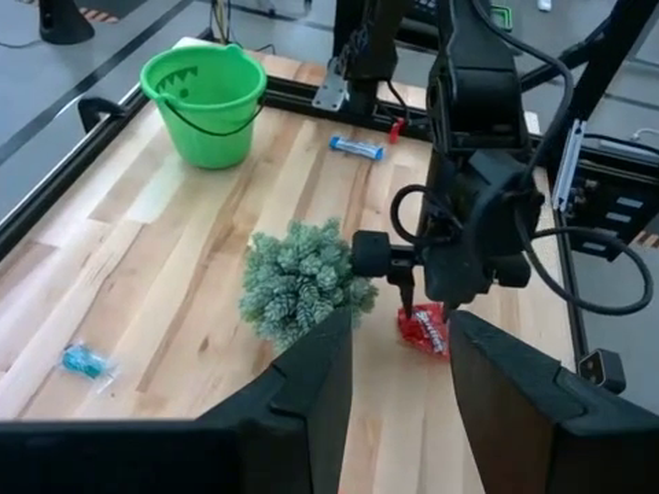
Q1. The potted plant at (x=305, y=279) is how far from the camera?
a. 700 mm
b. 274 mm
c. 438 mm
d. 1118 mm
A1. c

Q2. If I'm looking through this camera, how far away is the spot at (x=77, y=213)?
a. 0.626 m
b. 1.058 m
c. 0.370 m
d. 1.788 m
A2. a

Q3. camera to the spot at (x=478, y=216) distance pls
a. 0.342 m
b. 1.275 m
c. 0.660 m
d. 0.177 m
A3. a

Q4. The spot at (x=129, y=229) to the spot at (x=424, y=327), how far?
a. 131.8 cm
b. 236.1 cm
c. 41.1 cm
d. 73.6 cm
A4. c

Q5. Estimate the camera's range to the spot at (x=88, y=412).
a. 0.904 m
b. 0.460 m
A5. b

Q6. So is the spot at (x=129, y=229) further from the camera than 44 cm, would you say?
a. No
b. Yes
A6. b

